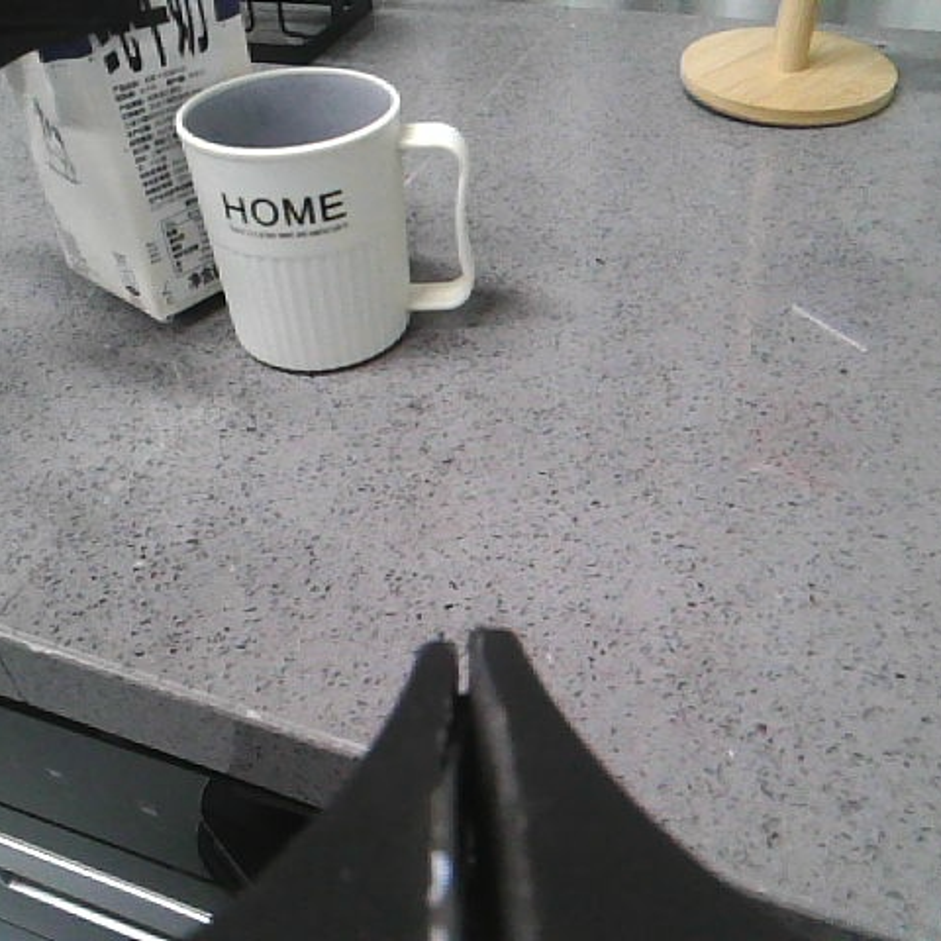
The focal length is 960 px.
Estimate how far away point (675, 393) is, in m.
0.374
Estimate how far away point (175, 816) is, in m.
0.363
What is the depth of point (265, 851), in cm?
35.5
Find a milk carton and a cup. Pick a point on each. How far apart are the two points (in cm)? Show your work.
Milk carton: at (100, 97), depth ≈ 35.0 cm
Cup: at (283, 118), depth ≈ 39.4 cm
Difference in the image plane ≈ 5.8 cm
Depth difference = 39.4 - 35.0 = 4.4 cm
Distance = √(difference in the image plane² + depth difference²) = √(5.8² + 4.4²) = 7.3 cm
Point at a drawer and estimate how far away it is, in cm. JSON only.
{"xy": [144, 896], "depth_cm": 45.4}
